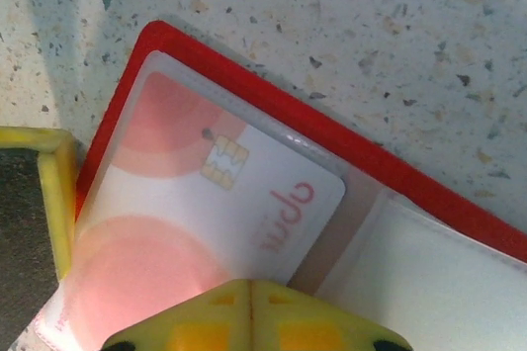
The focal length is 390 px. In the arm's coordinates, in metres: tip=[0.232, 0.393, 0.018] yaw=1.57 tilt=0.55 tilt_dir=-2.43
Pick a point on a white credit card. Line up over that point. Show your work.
White credit card: pixel (216, 202)
Where the gripper would land: (256, 295)
Gap right in the image ≈ -0.010 m
Gap up in the image ≈ 0.022 m
Image right, in the arm's axes = (cos(yaw), sin(yaw)) = (cos(1.57), sin(1.57)) = (0.001, 1.000)
Image up, in the arm's axes = (-sin(yaw), cos(yaw)) = (-1.000, 0.001)
Move = gap right * image right + gap up * image up = -0.010 * (0.001, 1.000) + 0.022 * (-1.000, 0.001) = (-0.022, -0.010) m
New position = tip + move = (0.232, 0.393) + (-0.022, -0.010) = (0.210, 0.383) m
Length of the move = sqrt((-0.022)^2 + (-0.010)^2) = 0.024 m
Lined up before moving (within 0.02 m)? 0.024 >= 0.02, so no
